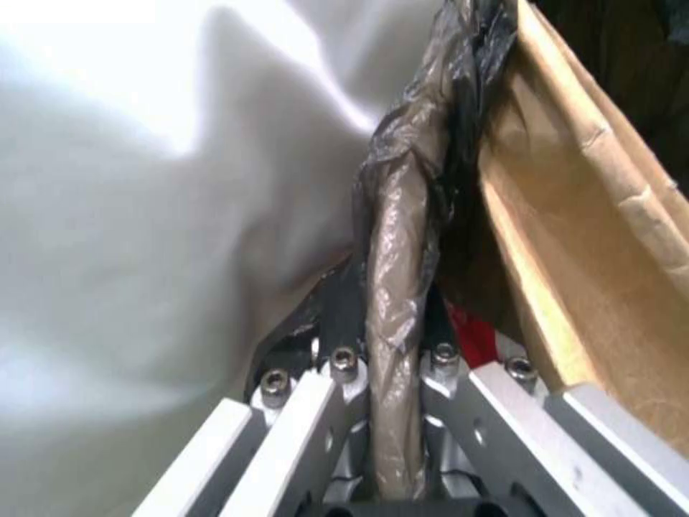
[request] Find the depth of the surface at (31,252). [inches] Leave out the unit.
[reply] 5.2
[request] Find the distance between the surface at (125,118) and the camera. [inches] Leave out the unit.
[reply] 5.2
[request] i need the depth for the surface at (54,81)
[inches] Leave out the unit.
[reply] 4.6
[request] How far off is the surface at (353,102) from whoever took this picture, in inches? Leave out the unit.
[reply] 7.7
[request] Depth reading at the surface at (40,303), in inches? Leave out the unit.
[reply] 5.5
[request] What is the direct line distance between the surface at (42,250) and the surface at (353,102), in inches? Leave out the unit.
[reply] 5.9
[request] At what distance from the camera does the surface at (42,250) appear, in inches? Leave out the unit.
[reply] 5.3
